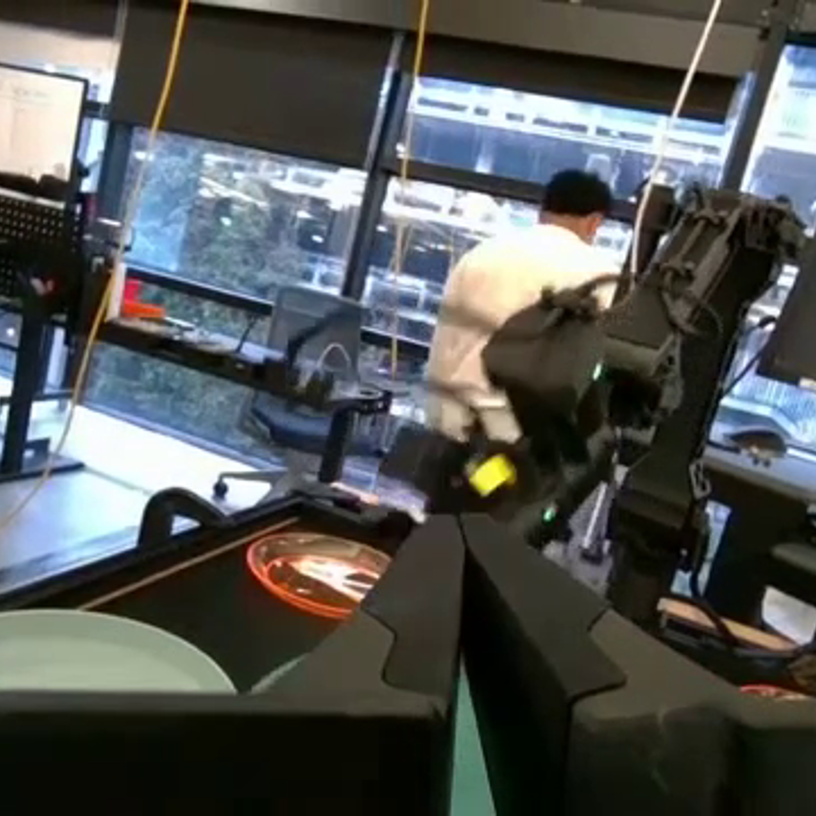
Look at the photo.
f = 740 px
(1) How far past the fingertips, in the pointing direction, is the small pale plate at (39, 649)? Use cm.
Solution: 26.6 centimetres
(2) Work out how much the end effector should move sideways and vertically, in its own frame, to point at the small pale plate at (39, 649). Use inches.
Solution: Left by 8.6 inches, then down by 8.9 inches
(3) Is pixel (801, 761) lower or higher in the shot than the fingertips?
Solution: Lower
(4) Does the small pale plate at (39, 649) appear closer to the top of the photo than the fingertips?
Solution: No
